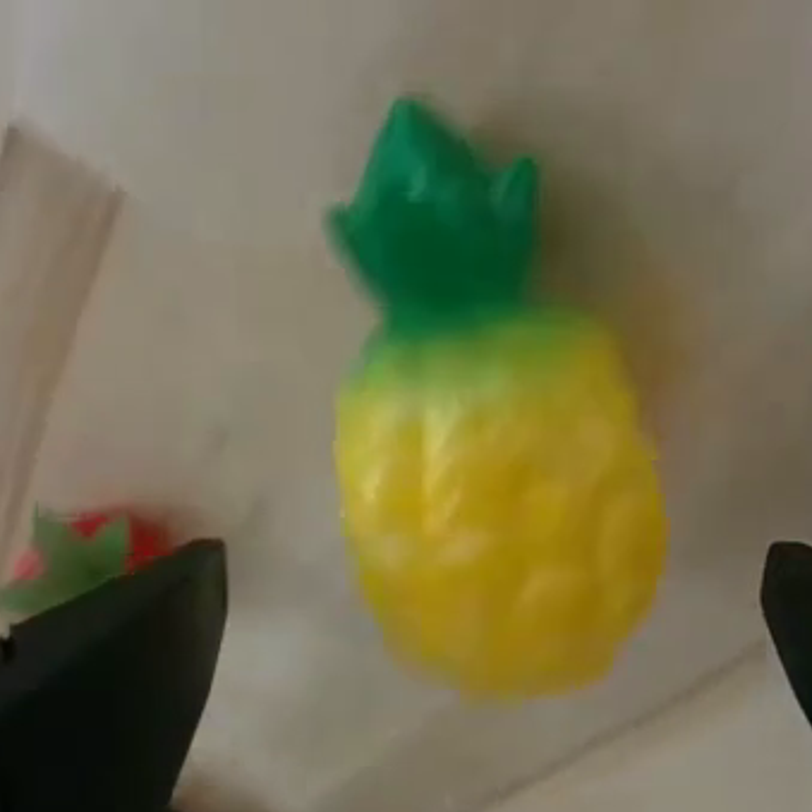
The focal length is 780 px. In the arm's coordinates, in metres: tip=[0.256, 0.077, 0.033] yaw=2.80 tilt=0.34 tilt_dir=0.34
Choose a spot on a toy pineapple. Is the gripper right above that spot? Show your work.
Toy pineapple: at (494, 511)
Going straight down, the gripper lands at: (500, 574)
Error right in the image ≈ -0.001 m
Error up in the image ≈ 0.012 m
Image right, in the arm's axes = (cos(yaw), sin(yaw)) = (cos(2.80), sin(2.80)) = (-0.942, 0.335)
Image up, in the arm's axes = (-sin(yaw), cos(yaw)) = (-0.335, -0.942)
Move = error right · image right + error up · image up = -0.001 · (-0.942, 0.335) + 0.012 · (-0.335, -0.942) = (-0.003, -0.012) m
New position = tip + move = (0.256, 0.077) + (-0.003, -0.012) = (0.253, 0.065) m
Length of the move = √((-0.003)² + (-0.012)²) = 0.012 m
Lined up (within 0.02 m)? 0.012 < 0.02, so yes
